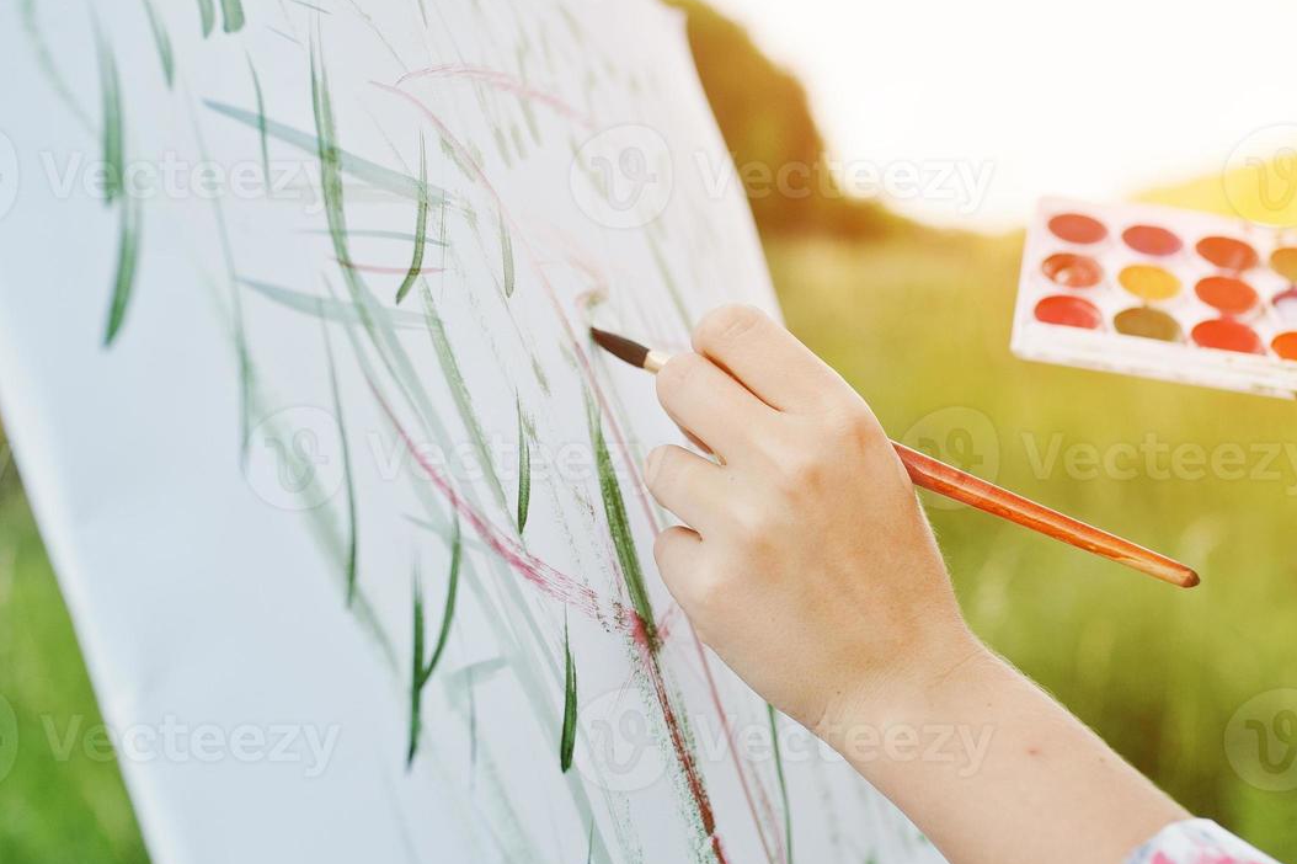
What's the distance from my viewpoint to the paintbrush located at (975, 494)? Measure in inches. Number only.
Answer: 15.1
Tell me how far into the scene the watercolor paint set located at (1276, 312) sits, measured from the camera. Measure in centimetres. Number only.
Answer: 53.8
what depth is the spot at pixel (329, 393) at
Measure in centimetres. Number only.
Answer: 31.1
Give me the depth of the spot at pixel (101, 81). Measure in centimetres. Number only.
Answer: 29.5
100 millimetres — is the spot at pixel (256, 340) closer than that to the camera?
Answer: No.
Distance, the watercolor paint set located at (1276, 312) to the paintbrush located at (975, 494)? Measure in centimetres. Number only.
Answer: 21.0
